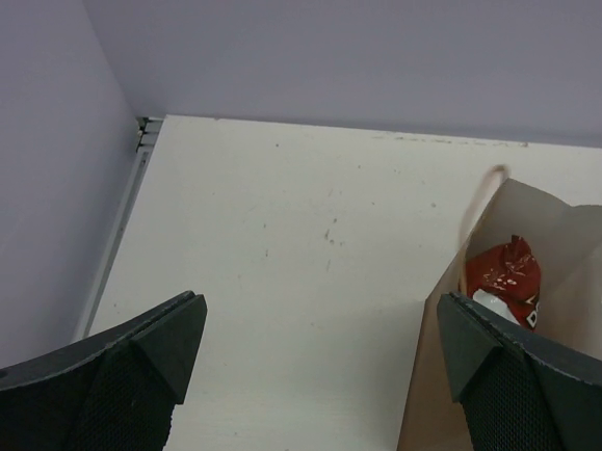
### What depth does the camera see the bag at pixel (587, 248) at?
Options: 0.16 m | 0.35 m | 0.75 m | 1.61 m
0.35 m

### Operator check: the bag left or right of TCP?
Options: right | left
right

